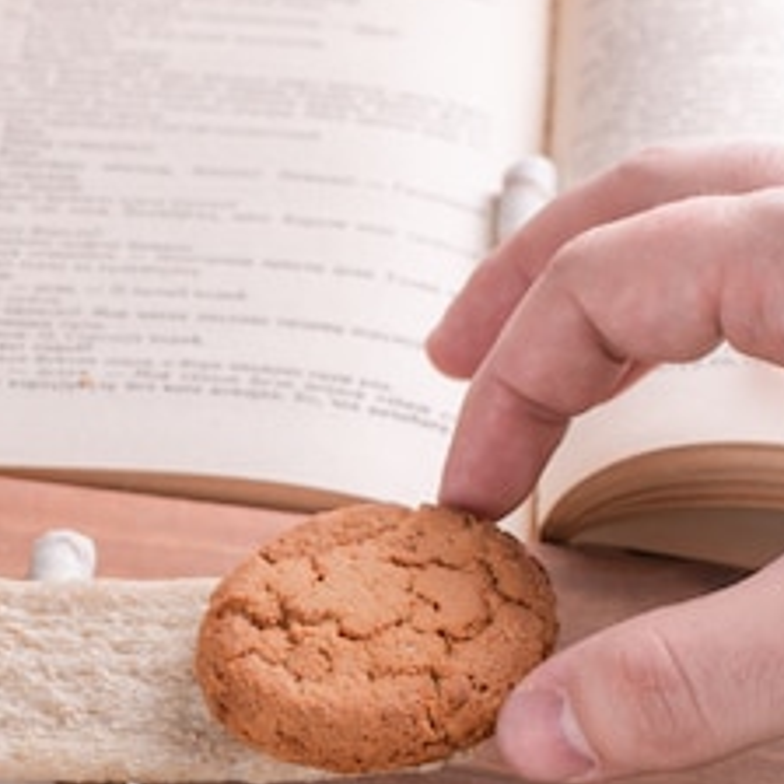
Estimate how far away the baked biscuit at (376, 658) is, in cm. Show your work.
Opposite edges: (197, 639), (558, 639)
Actual size ≈ 6.1 cm
Size in the image = 558 - 197 = 361 px
Focal length ≈ 3270 px
Distance from the camera = focal length · actual size / size in the image = 3270 · 6.1 / 361 = 55.3 cm
